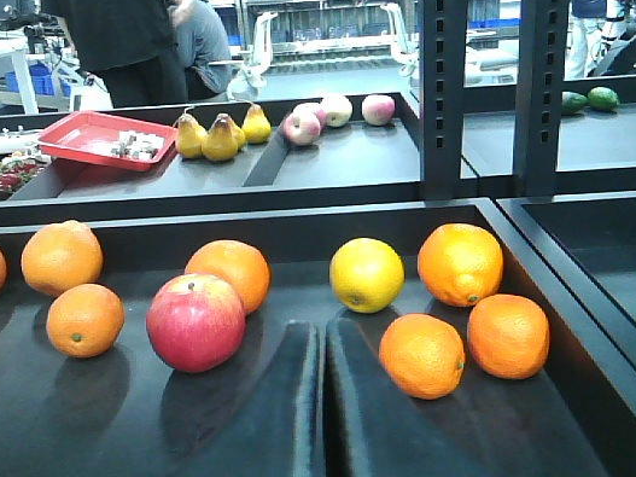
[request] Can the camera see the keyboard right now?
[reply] Nope.
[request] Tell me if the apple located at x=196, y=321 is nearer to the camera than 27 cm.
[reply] Nope.
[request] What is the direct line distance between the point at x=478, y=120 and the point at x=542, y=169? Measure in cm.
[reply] Approximately 71.7 cm.
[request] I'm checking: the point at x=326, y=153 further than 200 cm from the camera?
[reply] Nope.
